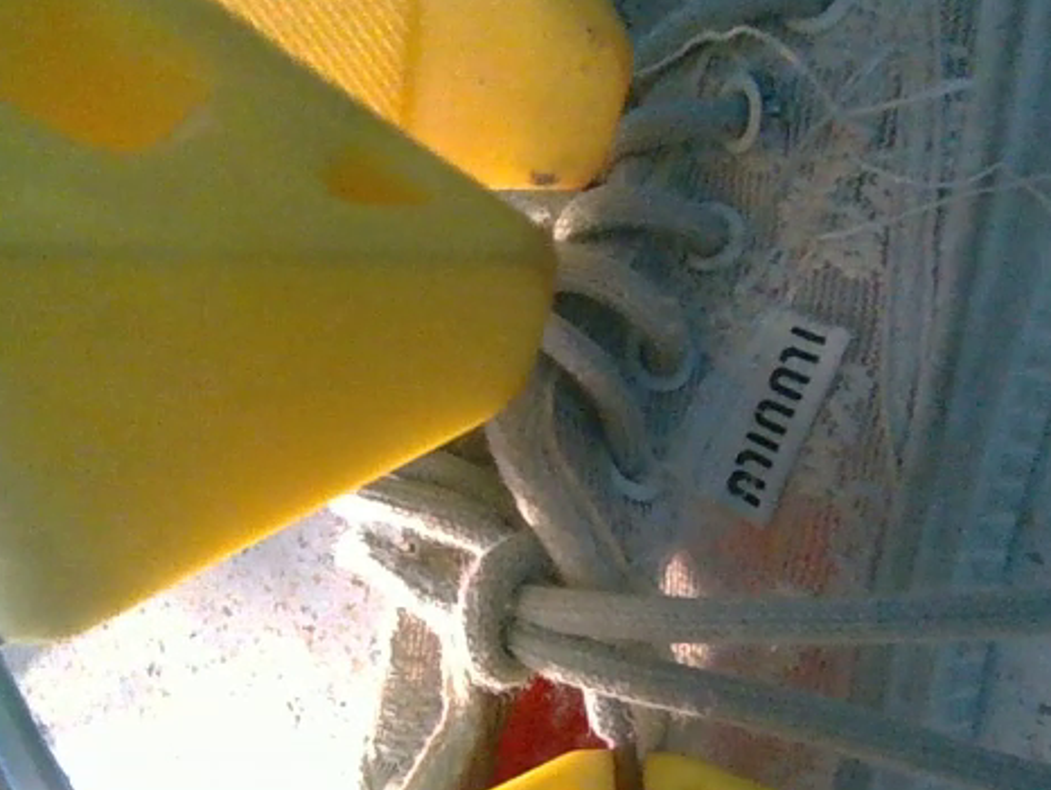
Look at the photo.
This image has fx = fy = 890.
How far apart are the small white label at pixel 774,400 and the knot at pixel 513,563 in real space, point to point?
0.035 meters

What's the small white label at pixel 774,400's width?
0.011 meters

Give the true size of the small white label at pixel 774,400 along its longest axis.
0.023 meters

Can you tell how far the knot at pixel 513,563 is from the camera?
0.087 meters

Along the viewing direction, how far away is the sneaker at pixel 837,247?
0.100 meters

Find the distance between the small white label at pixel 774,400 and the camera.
0.100 meters

